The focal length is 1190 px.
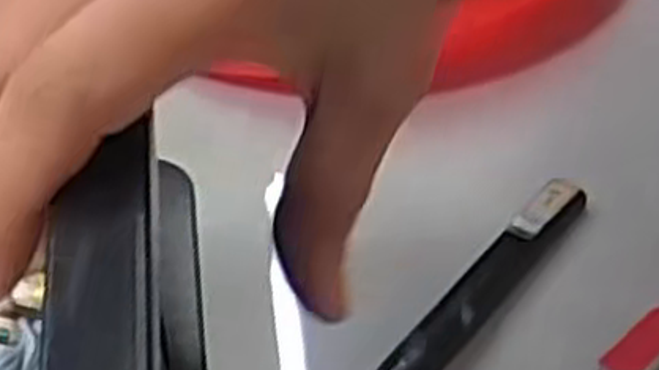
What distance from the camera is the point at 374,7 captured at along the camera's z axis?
21.8 cm

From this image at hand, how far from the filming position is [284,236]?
0.816ft

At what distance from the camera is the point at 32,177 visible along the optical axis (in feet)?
0.624

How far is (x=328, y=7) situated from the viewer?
0.689ft

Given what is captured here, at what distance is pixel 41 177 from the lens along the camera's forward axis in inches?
7.51

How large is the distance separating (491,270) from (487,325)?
0.073ft

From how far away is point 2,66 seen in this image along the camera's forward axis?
0.205 meters

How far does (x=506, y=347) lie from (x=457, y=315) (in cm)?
1.9

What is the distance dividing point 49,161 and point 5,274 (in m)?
0.023

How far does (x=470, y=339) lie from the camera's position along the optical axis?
384mm

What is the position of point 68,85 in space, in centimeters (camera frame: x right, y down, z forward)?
(-4.2, -1.6, 18.8)

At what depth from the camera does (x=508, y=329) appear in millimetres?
387

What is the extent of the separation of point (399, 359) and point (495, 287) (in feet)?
0.149

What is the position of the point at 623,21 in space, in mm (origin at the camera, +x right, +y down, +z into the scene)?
(123, -69, 499)

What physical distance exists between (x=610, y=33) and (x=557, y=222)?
11.6 centimetres

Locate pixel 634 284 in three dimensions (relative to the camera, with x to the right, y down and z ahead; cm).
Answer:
(10.2, 3.3, 40.1)

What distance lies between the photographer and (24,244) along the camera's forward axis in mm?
196
